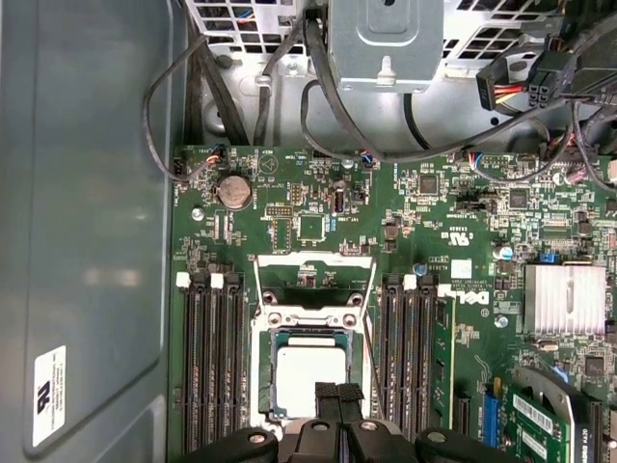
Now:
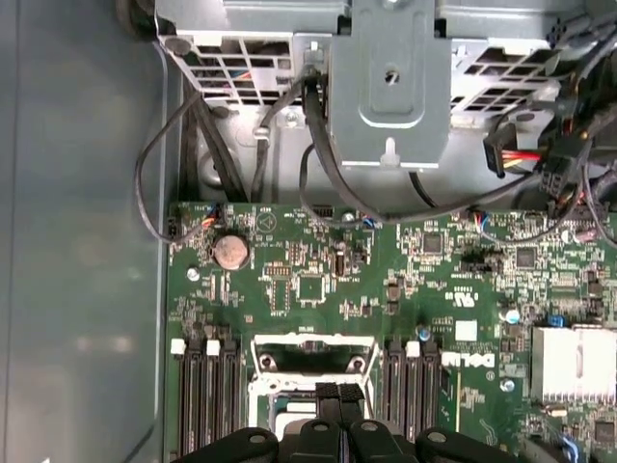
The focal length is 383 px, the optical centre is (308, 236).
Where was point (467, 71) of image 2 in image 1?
[459, 7]
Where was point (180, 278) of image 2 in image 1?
[185, 218]
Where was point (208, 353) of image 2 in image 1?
[212, 286]
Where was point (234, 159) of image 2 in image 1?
[237, 107]
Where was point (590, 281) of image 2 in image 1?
[581, 221]
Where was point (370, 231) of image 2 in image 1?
[368, 173]
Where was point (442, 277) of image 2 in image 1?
[437, 217]
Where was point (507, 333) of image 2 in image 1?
[501, 271]
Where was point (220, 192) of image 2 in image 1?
[223, 139]
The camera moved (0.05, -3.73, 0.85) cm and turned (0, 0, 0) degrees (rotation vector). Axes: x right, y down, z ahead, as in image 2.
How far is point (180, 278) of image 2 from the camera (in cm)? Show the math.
Same point in image 1: (185, 218)
Lens distortion: small
Without the rotation = (185, 218) rotated by (0, 0, 0) degrees = (185, 218)
Disparity in y = 218 − 278 = -60 px
Pixels from centre = 218 − 236 = -18 px
Depth = (focal length × move down − pixels from centre × move ahead) / disparity = (383 × (-3.73) − (-18) × 0.85) / (-60) = (-1428.59 − (-15.3)) / (-60) = -1413.29 / (-60) = 23.6 cm
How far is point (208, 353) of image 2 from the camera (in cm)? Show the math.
Same point in image 1: (212, 286)
Lens distortion: small
Without the rotation = (212, 286) rotated by (0, 0, 0) degrees = (212, 286)
Disparity in y = 286 − 353 = -67 px
Pixels from centre = 286 − 236 = 50 px
Depth = (focal length × move down − pixels from centre × move ahead) / disparity = (383 × (-3.73) − 50 × 0.85) / (-67) = (-1428.59 − 42.5) / (-67) = -1471.09 / (-67) = 22.0 cm
